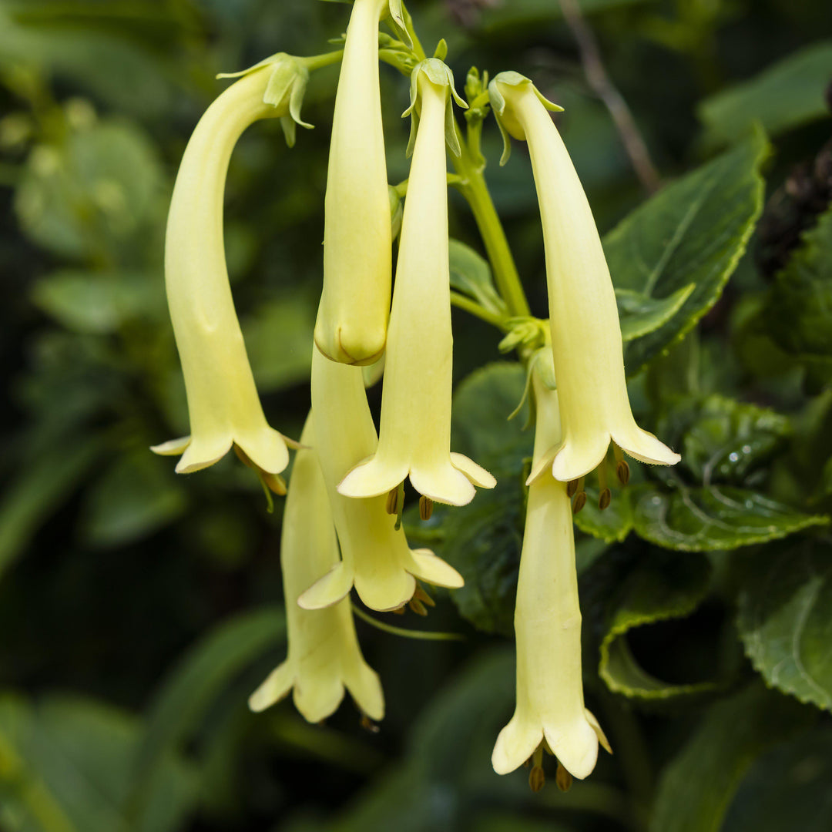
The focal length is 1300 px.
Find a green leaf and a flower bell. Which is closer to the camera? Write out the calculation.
Green leaf: at (490, 509), depth: about 14.7 cm
Flower bell: at (422, 324), depth: about 12.1 cm
Comparison: 12.1 < 14.7
Closer to the camera: flower bell
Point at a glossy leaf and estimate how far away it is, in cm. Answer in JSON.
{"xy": [687, 241], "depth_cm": 15.5}
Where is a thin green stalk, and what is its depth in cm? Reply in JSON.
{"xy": [477, 310], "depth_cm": 14.0}
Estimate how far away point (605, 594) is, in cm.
15.2
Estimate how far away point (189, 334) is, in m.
0.130
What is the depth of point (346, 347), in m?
0.121
